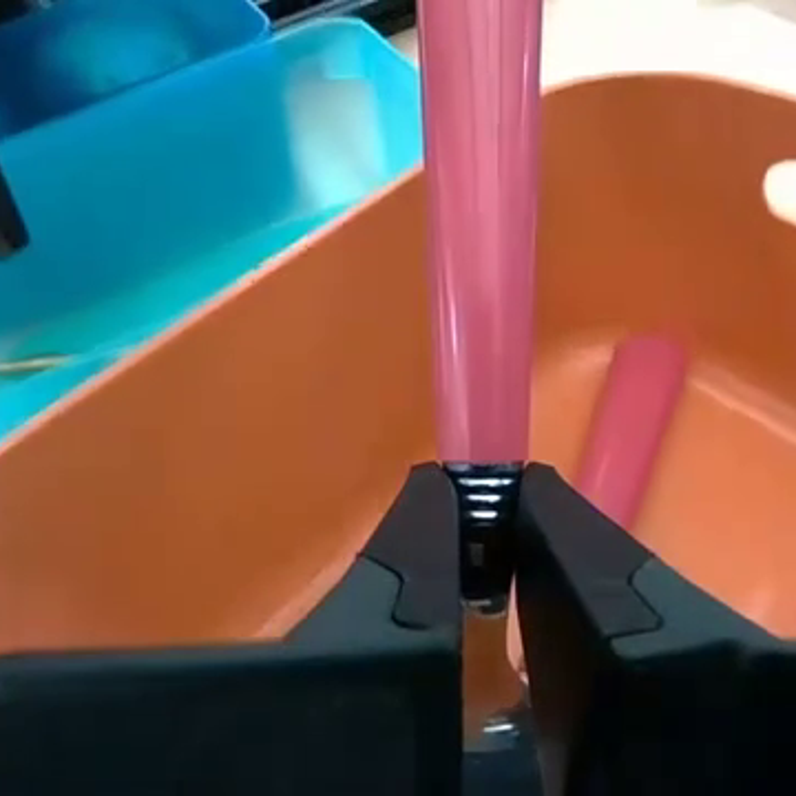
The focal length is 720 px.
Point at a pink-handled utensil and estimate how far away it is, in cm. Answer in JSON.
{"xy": [478, 222], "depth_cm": 8.8}
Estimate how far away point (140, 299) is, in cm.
28.2
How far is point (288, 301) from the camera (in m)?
0.146
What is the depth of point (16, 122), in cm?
35.2
